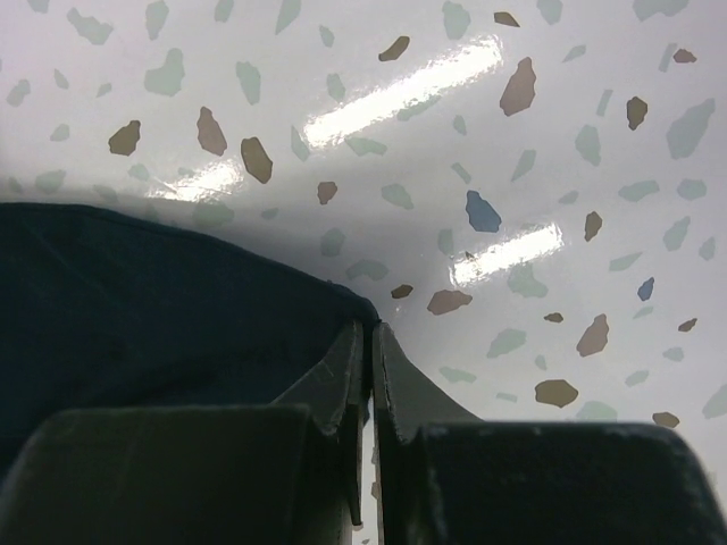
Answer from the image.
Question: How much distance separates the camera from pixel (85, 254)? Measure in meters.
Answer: 0.215 meters

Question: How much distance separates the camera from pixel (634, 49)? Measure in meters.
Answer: 0.176 meters

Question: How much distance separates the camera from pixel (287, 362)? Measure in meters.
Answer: 0.230 meters

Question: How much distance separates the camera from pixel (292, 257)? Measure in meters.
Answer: 0.211 meters

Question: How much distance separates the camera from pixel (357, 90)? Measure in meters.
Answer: 0.188 meters

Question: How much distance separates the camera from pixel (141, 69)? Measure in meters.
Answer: 0.191 meters

